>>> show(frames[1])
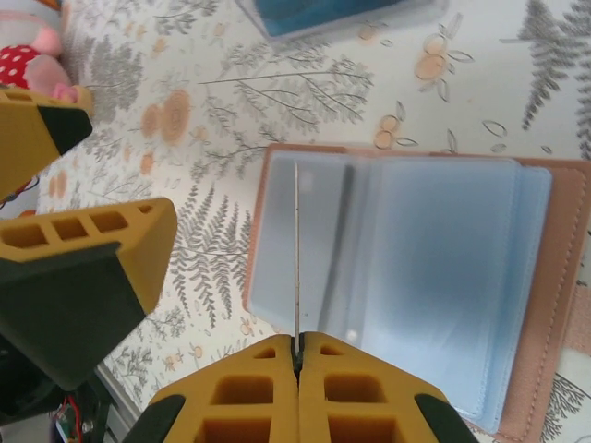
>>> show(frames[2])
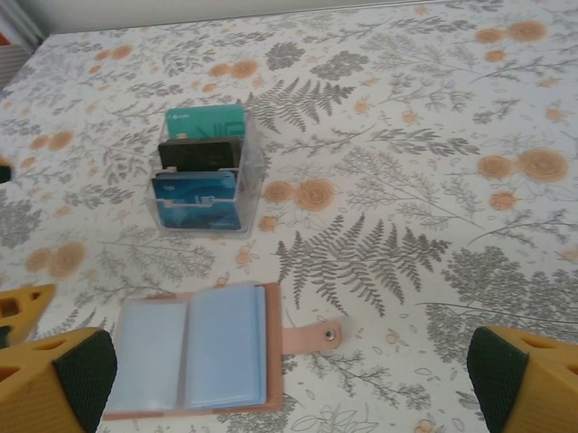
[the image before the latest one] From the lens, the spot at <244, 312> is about 234 millimetres away.
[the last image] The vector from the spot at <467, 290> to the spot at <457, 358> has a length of 56 millimetres.
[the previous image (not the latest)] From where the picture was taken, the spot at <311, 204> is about 190 millimetres away.
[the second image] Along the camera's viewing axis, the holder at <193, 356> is 302 millimetres out.
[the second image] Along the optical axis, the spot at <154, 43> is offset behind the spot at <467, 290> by 319 millimetres.
